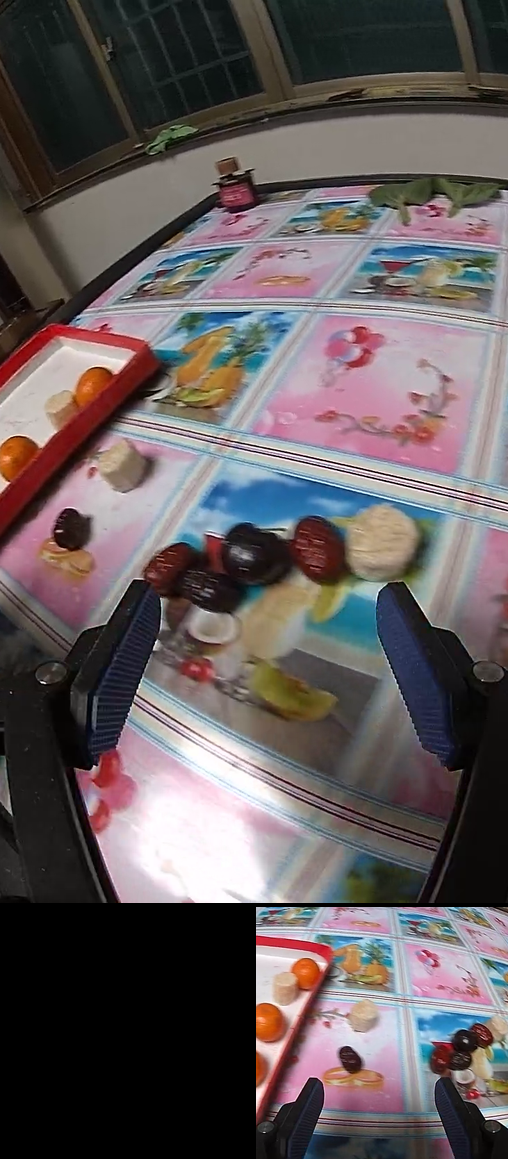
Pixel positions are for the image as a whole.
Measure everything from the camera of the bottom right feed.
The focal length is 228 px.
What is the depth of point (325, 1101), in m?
0.181
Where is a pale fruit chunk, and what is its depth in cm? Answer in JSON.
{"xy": [285, 988], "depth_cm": 22.1}
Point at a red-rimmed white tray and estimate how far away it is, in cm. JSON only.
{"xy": [272, 940], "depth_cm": 27.8}
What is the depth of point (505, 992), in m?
0.330
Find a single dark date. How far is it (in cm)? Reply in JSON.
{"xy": [350, 1059], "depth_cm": 19.6}
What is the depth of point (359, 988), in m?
0.279
